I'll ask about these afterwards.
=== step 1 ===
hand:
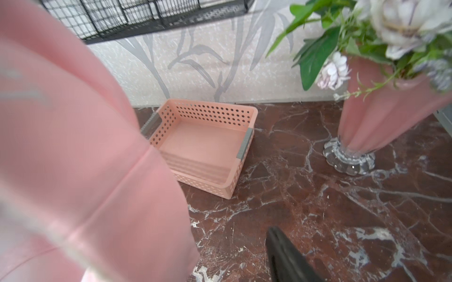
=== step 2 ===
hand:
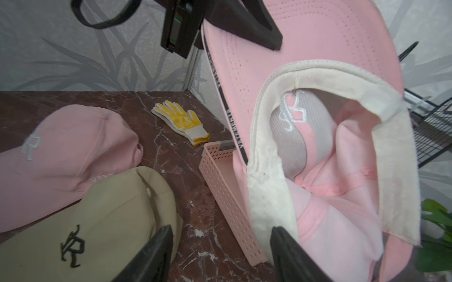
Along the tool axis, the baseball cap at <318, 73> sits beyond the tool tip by 11.2 cm.
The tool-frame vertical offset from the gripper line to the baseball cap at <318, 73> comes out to 7.4 cm up.
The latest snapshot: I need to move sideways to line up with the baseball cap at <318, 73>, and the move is 9.8 cm right.
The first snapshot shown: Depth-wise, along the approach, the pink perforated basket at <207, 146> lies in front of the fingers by 33.9 cm.
